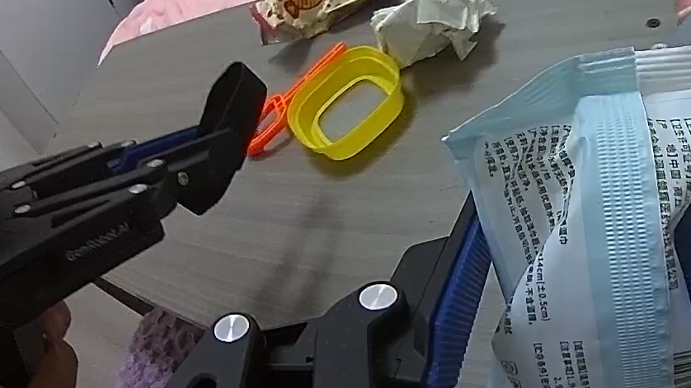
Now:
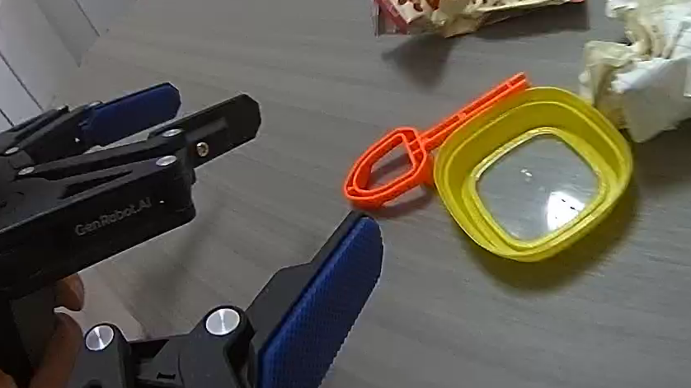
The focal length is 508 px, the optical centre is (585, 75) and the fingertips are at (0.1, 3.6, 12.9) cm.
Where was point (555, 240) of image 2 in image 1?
[356, 138]
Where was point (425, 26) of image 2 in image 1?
[291, 31]
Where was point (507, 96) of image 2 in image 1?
[333, 59]
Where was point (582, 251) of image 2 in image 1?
[376, 145]
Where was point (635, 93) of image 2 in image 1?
[387, 29]
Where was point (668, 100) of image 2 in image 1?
[411, 29]
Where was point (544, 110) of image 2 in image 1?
[359, 64]
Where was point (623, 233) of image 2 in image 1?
[403, 129]
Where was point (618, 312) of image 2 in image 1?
[393, 177]
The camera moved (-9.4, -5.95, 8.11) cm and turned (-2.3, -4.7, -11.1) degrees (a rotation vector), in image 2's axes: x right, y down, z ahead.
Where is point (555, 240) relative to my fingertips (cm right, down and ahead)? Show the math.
In image 1: (356, 138)
Lens distortion: large, but it has little effect on this depth
Without the rotation = (356, 138) rotated by (2.3, 4.7, 11.1) degrees = (399, 76)
Parallax in y = 76 - 240 = -164 px
Pixels from centre = 76 - 75 = 1 px
Depth = (focal length * move down - pixels from centre * move ahead) / parallax = (508 * (-5.95) - 1 * 8.11) / (-164) = (-3022.6 - 8.11) / (-164) = -3030.71 / (-164) = 18.5 cm
Right of the camera ~ -1.1 cm
Down from the camera ~ 6.2 cm
From the fingertips = (right, down, depth) - fingertips = (-1.1, 6.2, 18.5) - (0.1, 3.6, 12.9) = (-1.2, 2.6, 5.6) cm
Would the fingertips close on that exact spot? no
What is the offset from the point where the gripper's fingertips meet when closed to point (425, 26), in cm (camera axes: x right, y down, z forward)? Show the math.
In image 1: (291, 31)
Lens distortion: too large to triangulate
Depth by eye ~ 25.9 cm
Right of the camera ~ -8.4 cm
Down from the camera ~ -2.6 cm
From the fingertips = (right, down, depth) - fingertips = (-8.4, -2.6, 25.9) - (0.1, 3.6, 12.9) = (-8.5, -6.2, 13.0) cm
Would the fingertips close on that exact spot? no
